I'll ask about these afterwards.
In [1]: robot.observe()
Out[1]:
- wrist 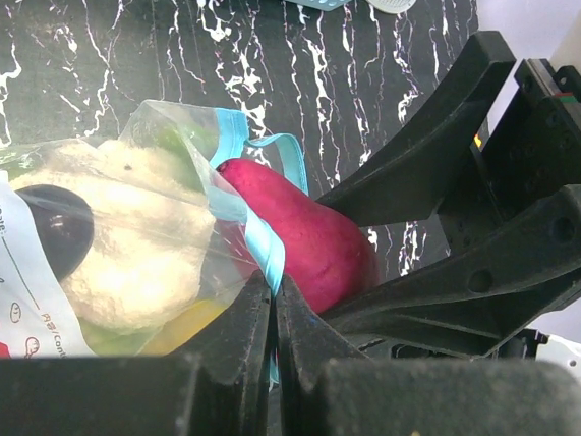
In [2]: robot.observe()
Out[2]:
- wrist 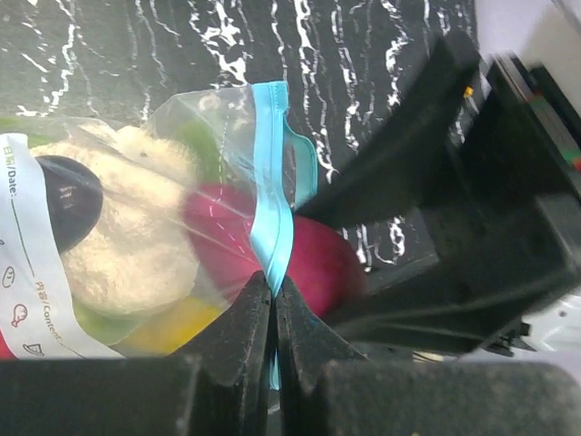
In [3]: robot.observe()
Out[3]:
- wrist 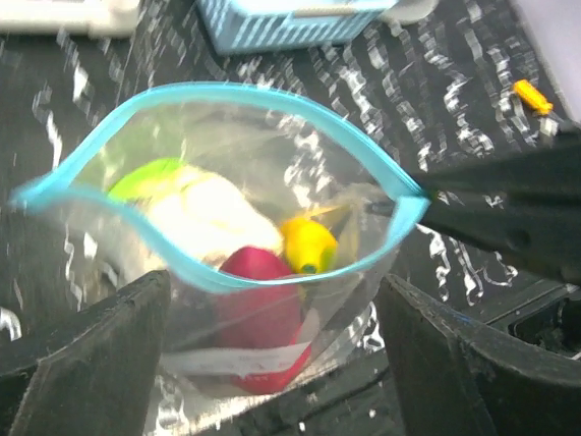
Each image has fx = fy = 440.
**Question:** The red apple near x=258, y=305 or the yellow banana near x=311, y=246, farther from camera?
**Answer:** yellow banana

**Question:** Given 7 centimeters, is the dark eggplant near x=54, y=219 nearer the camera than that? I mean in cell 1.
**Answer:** no

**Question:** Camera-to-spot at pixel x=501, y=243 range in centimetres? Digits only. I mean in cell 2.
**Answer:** 14.1

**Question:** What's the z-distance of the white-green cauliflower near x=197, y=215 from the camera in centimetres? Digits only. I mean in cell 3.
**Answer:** 26.7

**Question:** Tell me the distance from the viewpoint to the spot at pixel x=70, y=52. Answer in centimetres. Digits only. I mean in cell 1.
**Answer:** 32.7

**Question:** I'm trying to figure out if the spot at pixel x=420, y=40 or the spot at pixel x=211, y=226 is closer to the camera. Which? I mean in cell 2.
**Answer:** spot at pixel x=211, y=226

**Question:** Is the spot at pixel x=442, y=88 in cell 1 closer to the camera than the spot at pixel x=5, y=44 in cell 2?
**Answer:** yes

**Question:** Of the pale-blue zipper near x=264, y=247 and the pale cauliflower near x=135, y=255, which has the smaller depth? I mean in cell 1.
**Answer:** pale-blue zipper

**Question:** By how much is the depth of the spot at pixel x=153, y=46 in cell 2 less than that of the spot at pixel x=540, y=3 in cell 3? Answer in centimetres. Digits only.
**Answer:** 42.0

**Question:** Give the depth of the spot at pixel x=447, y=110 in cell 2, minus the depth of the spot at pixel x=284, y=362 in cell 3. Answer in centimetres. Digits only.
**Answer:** -8.9

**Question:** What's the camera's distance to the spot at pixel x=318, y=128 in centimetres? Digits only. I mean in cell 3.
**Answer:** 22.9

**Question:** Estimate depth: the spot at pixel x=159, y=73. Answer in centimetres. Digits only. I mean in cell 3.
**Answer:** 46.0

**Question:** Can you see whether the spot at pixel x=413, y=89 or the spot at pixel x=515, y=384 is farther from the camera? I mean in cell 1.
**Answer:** spot at pixel x=413, y=89

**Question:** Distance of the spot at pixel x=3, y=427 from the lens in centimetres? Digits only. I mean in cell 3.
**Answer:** 5.9

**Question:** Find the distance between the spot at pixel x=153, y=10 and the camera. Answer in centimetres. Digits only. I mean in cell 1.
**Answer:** 37.3

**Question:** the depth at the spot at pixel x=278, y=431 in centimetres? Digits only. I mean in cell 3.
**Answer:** 40.2

